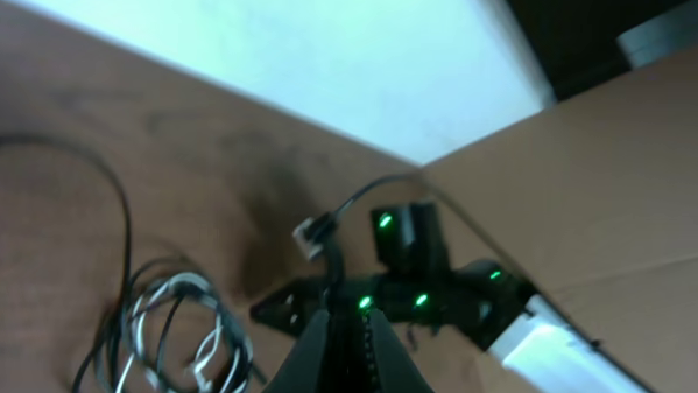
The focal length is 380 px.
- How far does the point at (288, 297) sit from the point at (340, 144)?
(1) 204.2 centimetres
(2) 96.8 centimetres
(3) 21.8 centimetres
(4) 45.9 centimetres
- 4
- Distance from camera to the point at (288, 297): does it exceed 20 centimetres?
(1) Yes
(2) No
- 1
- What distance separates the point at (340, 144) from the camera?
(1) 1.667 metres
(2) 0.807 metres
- 2
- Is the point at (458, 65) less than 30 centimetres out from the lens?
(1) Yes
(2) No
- 2
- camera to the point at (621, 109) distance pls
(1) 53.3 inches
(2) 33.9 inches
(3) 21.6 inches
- 2
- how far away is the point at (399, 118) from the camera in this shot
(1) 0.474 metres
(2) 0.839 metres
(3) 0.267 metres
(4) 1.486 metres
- 2
